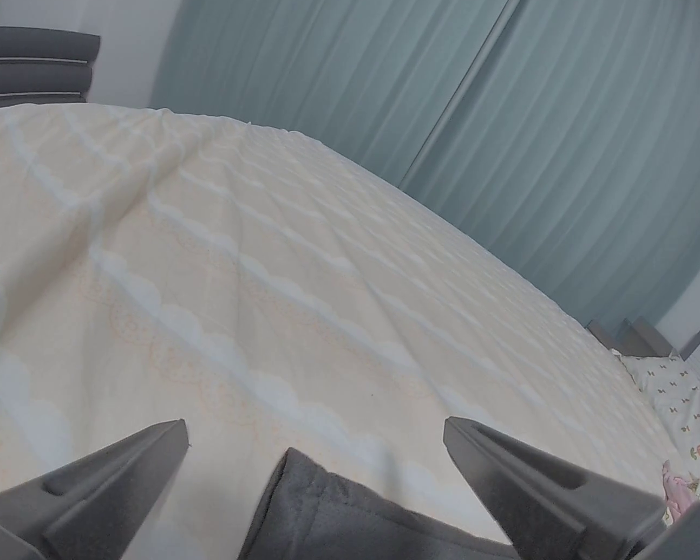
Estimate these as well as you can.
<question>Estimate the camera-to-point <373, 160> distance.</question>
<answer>126.8cm</answer>
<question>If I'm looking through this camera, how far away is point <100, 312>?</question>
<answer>9.7cm</answer>
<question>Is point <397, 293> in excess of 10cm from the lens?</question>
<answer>yes</answer>
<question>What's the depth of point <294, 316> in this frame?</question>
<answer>16.9cm</answer>
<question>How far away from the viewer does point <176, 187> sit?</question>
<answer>22.1cm</answer>
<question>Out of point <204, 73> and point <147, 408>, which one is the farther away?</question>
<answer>point <204, 73></answer>
